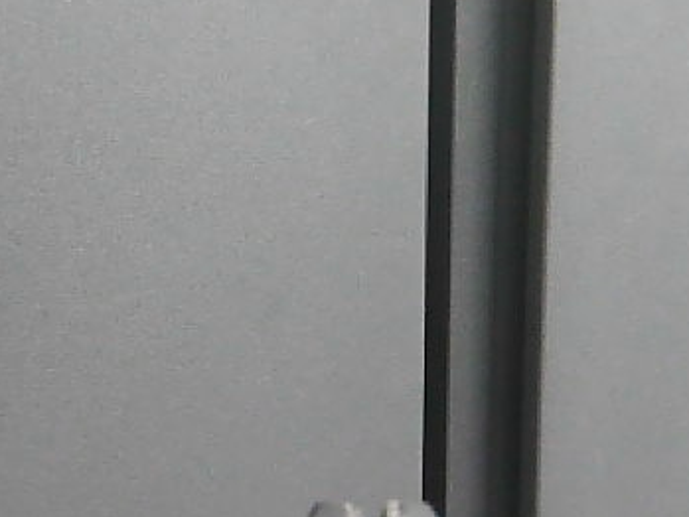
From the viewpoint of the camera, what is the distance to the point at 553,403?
44.6 centimetres

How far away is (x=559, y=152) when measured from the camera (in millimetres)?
422

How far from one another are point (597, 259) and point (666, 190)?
45 millimetres

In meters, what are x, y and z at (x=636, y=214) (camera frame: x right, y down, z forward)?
(0.131, -0.020, 0.436)

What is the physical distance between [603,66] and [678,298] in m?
0.116

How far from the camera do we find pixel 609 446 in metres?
0.455

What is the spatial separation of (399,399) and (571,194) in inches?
4.68

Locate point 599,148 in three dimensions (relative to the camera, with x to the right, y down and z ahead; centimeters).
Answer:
(11.2, -4.8, 42.6)

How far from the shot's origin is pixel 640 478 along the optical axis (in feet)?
1.522

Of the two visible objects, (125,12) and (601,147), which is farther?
(601,147)

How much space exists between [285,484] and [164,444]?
0.053m

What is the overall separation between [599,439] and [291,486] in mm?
157

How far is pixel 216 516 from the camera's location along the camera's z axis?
0.375 meters

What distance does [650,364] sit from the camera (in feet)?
1.491

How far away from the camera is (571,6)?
411 millimetres

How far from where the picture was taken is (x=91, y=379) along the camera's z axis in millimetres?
350

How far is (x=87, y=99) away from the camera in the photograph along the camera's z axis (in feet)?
1.086

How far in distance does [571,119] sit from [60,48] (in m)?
0.213

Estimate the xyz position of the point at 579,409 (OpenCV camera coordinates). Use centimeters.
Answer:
(11.0, 7.1, 44.9)
